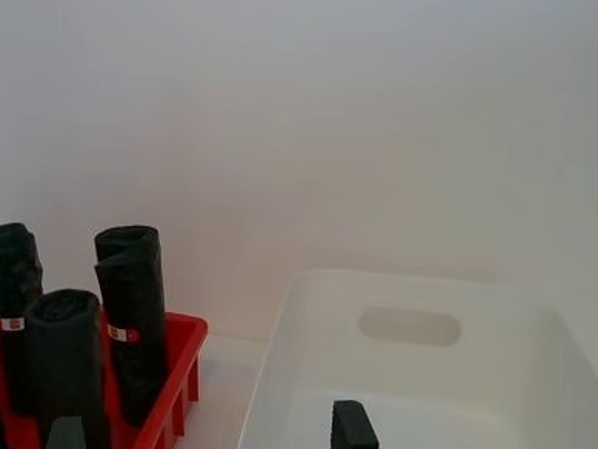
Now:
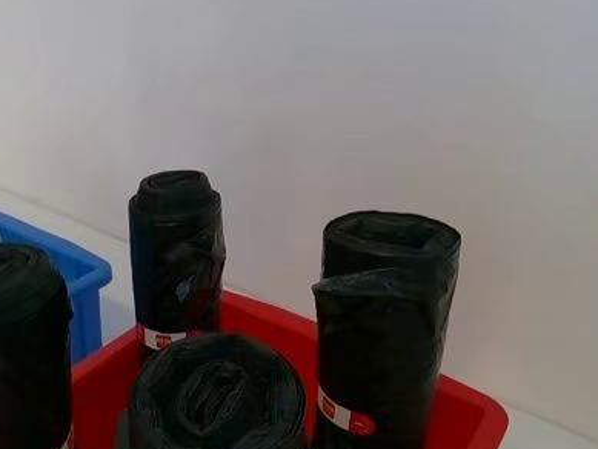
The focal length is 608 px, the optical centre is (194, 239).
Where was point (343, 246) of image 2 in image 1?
[105, 244]
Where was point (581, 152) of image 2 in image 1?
[220, 184]
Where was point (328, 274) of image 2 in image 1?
[100, 259]
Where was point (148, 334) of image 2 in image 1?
[4, 322]
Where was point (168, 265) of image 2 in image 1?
[13, 275]
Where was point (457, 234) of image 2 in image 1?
[156, 230]
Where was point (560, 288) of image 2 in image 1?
[228, 258]
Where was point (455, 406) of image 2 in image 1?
[181, 326]
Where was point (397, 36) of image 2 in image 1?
[115, 130]
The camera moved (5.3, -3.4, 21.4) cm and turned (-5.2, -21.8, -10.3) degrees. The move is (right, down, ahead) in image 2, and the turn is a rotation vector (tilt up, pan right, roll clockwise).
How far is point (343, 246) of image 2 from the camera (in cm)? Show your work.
Same point in image 1: (105, 244)
Lens distortion: small
Corrected for the turn = (105, 244) rotated by (5.2, 21.8, 10.3) degrees = (344, 193)
Parallax in y = 193 − 246 = -53 px
Pixels from centre = 193 − 239 = -46 px
Depth = (focal length × move down − pixels from centre × move ahead) ÷ parallax = (608 × (-3.4) − (-46) × 21.4) ÷ (-53) = (-2067.2 − (-984.4)) ÷ (-53) = -1082.8 ÷ (-53) = 20.4 cm
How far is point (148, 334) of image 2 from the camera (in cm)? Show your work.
Same point in image 1: (4, 322)
Lens distortion: small
Corrected for the turn = (4, 322) rotated by (5.2, 21.8, 10.3) degrees = (234, 250)
Parallax in x = 234 − 148 = 86 px
Pixels from centre = 234 − 194 = 40 px
Depth = (focal length × move right − pixels from centre × move ahead) ÷ parallax = (608 × 5.3 − 40 × 21.4) ÷ 86 = (3222.4 − 856) ÷ 86 = 2366.4 ÷ 86 = 27.5 cm
